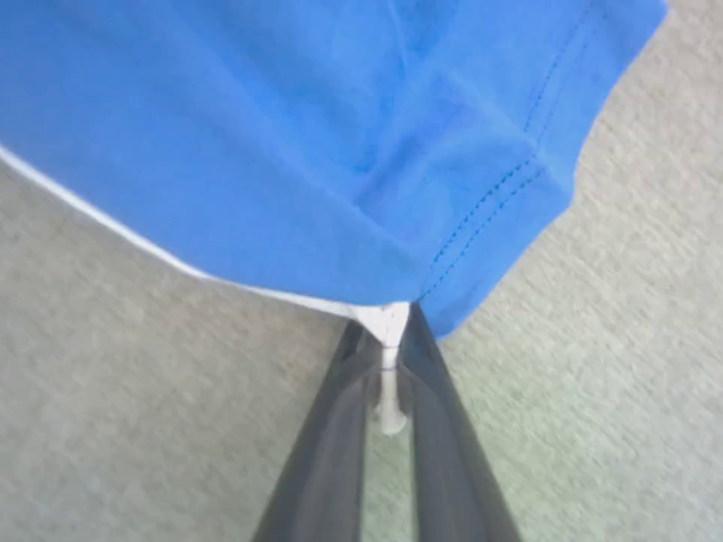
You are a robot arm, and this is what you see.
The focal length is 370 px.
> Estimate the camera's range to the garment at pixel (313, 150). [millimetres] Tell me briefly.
From the lens, the garment at pixel (313, 150) is about 96 mm away.
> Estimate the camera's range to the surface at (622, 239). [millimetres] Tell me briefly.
From the lens, the surface at (622, 239) is about 107 mm away.
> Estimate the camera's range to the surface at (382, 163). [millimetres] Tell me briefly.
From the lens, the surface at (382, 163) is about 96 mm away.
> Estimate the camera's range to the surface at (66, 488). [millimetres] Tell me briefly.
From the lens, the surface at (66, 488) is about 95 mm away.
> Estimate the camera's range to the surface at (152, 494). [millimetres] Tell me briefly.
From the lens, the surface at (152, 494) is about 96 mm away.
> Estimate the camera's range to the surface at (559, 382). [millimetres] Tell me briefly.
From the lens, the surface at (559, 382) is about 102 mm away.
